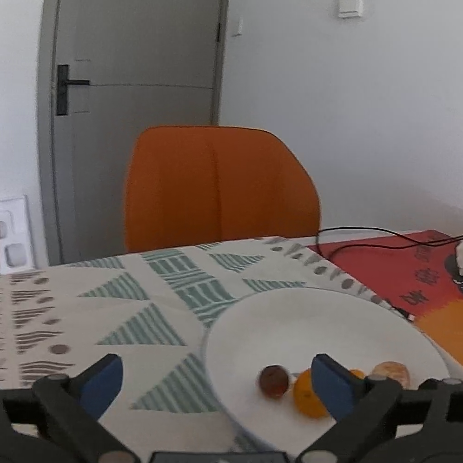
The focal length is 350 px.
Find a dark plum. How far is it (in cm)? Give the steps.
Location: (272, 381)
Endpoints: (257, 382), (290, 382)
Apparent size = 290 - 257 = 33 px
Physical size: about 2.5 cm
Distance from the camera = focal length * physical size / apparent size = 350 * 2.5 / 33 = 26.5 cm
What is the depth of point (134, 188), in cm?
61.9
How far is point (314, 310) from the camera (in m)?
0.33
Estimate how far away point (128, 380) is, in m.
0.26
